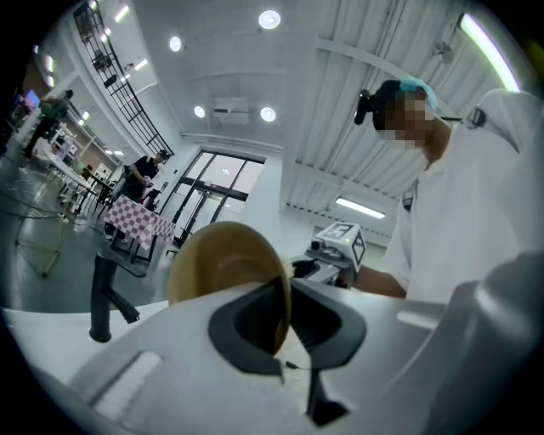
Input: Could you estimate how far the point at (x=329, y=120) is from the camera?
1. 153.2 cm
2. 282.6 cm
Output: 1.
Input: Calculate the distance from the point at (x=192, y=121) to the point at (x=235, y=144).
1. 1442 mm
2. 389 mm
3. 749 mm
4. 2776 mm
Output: 4.
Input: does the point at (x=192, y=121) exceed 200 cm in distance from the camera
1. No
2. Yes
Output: 2.
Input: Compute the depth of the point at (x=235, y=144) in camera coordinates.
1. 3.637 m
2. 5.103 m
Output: 2.
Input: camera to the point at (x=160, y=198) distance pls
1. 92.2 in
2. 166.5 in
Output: 2.
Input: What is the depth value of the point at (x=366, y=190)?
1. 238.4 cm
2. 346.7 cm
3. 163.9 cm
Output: 1.
